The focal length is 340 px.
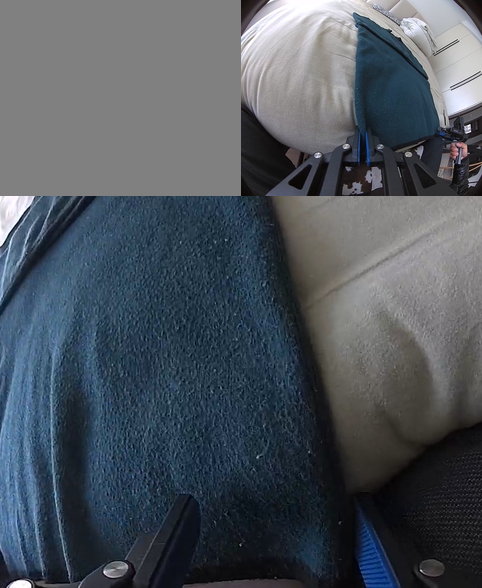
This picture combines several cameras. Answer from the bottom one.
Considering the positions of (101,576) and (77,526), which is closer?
(101,576)

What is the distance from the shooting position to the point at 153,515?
0.144 meters

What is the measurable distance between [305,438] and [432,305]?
0.060 metres

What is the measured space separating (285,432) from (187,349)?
0.062 m

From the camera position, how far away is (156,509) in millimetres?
143

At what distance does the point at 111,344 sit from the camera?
18.4 cm

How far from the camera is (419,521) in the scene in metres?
0.093

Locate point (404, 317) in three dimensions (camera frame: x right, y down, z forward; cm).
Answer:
(5.2, -2.5, 10.0)

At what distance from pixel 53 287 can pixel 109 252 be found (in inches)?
3.45

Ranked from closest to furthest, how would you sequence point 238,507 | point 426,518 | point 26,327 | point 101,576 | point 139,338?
point 101,576, point 426,518, point 238,507, point 139,338, point 26,327

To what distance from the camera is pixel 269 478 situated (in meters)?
0.115

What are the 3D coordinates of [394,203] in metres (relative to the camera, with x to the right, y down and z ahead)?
(0.056, -0.073, 0.108)

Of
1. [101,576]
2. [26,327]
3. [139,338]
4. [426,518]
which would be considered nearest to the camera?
[101,576]

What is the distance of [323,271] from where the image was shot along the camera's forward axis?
121 mm

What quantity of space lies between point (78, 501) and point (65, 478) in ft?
0.060

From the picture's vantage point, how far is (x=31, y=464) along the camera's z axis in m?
0.227

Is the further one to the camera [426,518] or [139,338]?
[139,338]

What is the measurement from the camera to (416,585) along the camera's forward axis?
6.1 cm

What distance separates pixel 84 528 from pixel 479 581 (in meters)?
0.187

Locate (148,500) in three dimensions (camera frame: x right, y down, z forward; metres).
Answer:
(-0.042, 0.048, 0.147)

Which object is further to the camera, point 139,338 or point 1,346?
point 1,346

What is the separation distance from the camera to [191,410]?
141mm

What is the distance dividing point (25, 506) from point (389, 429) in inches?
10.58
